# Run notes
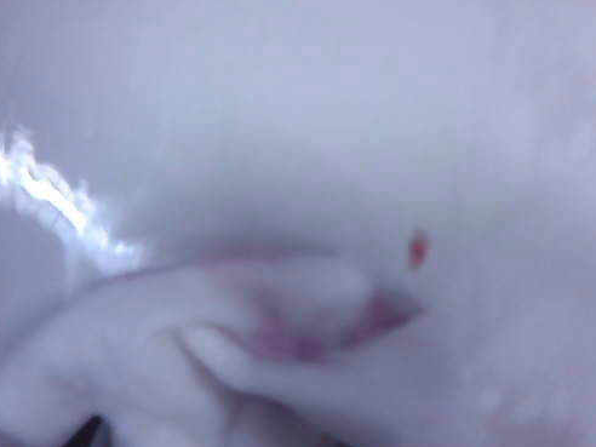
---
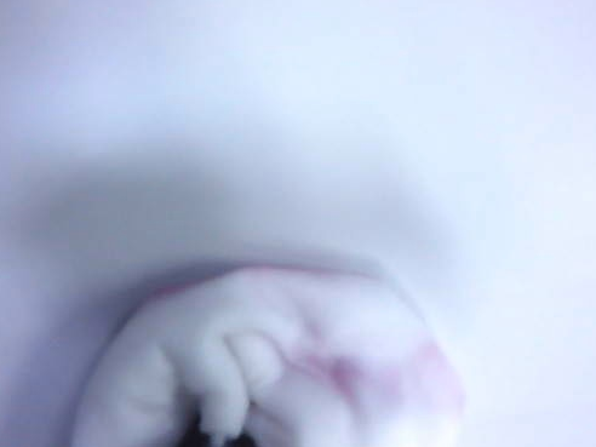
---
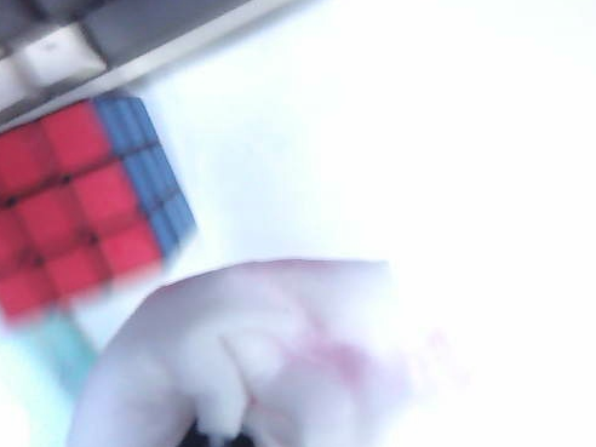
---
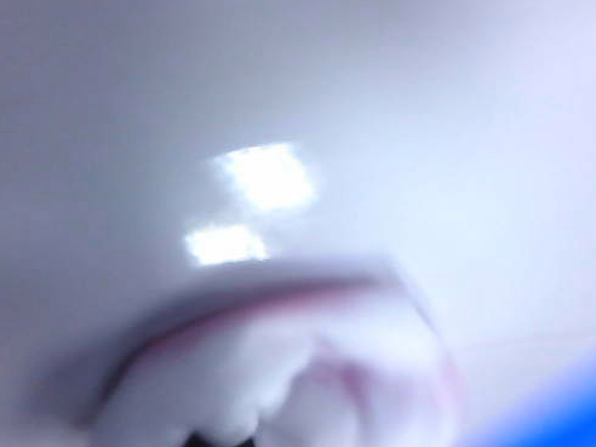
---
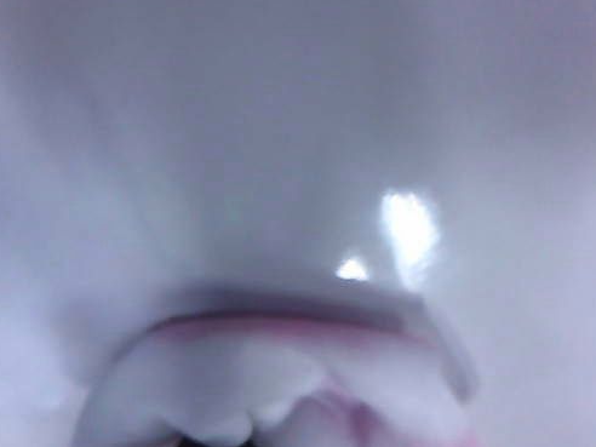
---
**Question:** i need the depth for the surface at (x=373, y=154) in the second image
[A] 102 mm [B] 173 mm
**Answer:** A

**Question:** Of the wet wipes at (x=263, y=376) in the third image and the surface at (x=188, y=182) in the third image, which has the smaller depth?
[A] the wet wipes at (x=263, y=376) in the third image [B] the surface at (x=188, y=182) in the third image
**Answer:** A

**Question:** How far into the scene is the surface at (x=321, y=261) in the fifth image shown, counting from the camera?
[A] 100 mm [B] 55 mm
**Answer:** A

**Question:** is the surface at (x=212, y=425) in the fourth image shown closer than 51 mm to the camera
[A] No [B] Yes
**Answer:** A

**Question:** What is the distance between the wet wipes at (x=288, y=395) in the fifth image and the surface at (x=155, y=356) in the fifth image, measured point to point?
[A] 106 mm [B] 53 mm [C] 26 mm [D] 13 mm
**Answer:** C

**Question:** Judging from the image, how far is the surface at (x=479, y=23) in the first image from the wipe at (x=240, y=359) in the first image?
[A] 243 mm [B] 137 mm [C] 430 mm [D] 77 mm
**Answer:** D

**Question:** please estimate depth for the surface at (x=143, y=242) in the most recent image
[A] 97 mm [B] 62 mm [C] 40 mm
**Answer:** A

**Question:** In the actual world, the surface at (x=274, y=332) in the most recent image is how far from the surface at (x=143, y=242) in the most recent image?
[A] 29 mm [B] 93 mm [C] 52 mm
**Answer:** A

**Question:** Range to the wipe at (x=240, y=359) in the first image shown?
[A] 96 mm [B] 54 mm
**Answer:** A

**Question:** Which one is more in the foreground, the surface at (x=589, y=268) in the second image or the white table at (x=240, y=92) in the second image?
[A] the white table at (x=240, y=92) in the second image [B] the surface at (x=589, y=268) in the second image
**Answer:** A

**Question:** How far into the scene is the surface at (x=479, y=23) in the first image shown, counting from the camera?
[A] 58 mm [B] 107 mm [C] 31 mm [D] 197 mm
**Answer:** B

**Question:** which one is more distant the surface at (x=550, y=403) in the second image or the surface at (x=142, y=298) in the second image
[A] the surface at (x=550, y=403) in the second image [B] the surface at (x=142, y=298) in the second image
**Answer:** A

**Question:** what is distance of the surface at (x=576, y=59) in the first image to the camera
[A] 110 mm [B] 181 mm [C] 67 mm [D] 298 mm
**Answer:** A

